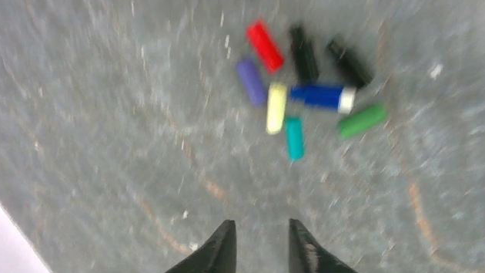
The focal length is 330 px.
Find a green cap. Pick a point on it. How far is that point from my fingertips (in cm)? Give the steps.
Where the fingertips would meet: at (261, 225), depth ~ 14.9 cm
Green cap: at (359, 121), depth ~ 21.6 cm
Forward = object depth - fingertip depth = 21.6 - 14.9 = 6.7 cm
Right of the fingertips ~ 6.3 cm
Down from the fingertips ~ -5.9 cm
Straight-line distance = sqrt(forward**2 + right**2 + down**2) = sqrt(6.7**2 + 6.3**2 + (-5.9)**2) = 10.9 cm
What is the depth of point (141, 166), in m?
0.325
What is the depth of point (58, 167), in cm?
37.3
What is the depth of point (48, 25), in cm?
26.5
